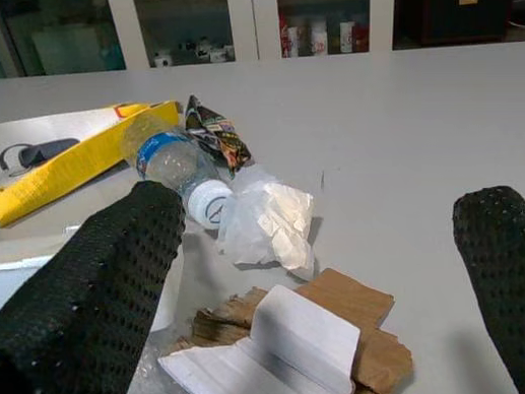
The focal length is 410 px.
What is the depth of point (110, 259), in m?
0.068
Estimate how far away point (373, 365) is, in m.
0.156
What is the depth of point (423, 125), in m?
0.404
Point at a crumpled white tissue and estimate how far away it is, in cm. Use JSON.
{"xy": [266, 222], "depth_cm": 22.4}
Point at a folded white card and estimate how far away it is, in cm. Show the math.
Location: (282, 348)
Endpoints: (182, 350), (354, 350)
Size in the image = 354 - 182 = 172 px
Actual size ≈ 6.7 cm
Depth = focal length * actual size / size in the image = 410 * 6.7 / 172 = 16.0 cm
